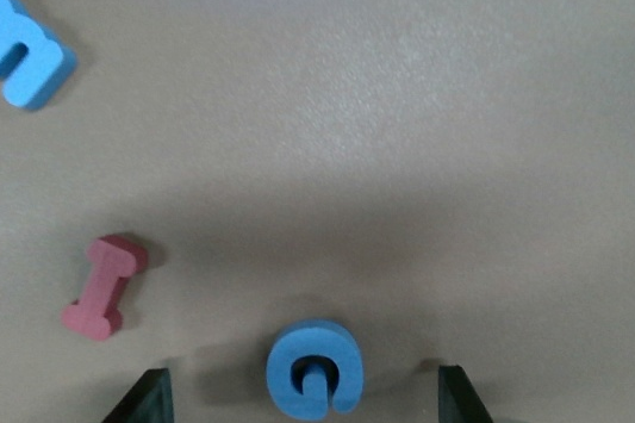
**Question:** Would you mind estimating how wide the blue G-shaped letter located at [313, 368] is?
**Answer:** 3.2 cm

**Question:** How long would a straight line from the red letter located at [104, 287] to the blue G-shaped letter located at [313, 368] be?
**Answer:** 7.2 cm

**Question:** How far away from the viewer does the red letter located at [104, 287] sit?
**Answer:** 14.5 cm

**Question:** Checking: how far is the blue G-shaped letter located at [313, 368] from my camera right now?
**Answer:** 15.0 cm

